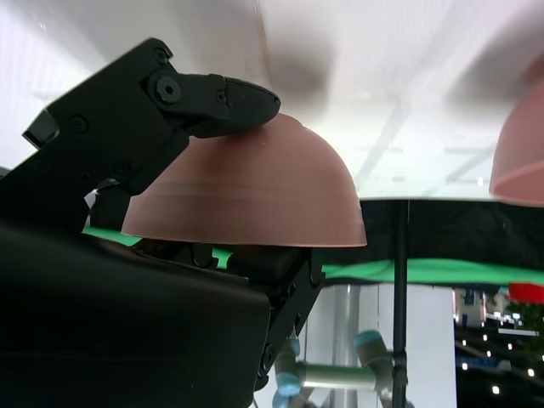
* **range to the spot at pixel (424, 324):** 1536 mm.
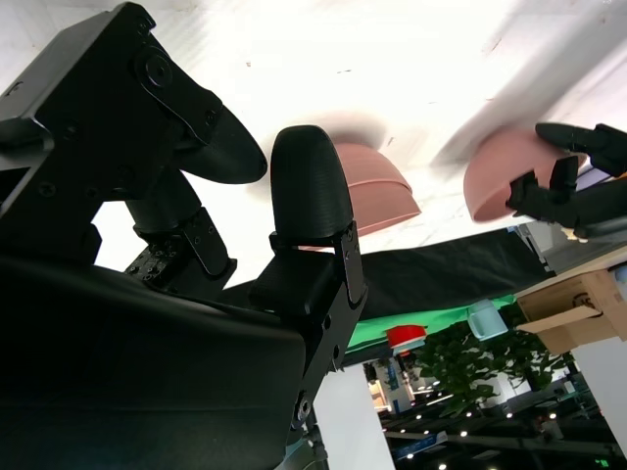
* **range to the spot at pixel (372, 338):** 962 mm.
